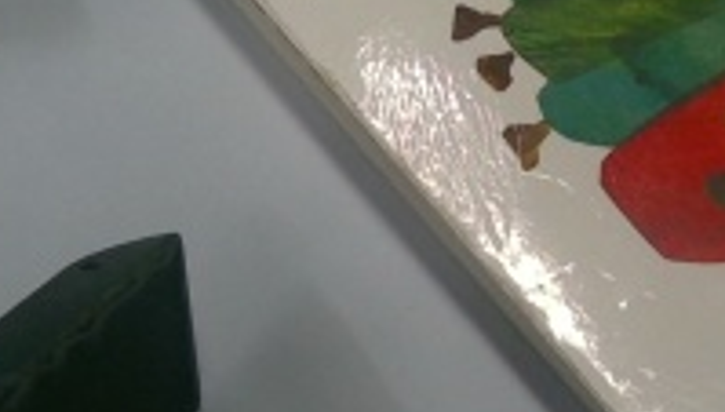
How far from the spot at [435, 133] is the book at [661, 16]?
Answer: 3.5 centimetres
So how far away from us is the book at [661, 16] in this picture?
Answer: 10.2 centimetres
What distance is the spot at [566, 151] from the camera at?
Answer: 9.4 centimetres
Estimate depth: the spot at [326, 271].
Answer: 10.9 centimetres
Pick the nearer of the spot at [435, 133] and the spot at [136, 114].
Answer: the spot at [435, 133]
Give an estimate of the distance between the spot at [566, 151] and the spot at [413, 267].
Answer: 2.6 centimetres
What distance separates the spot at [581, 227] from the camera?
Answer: 8.9 centimetres
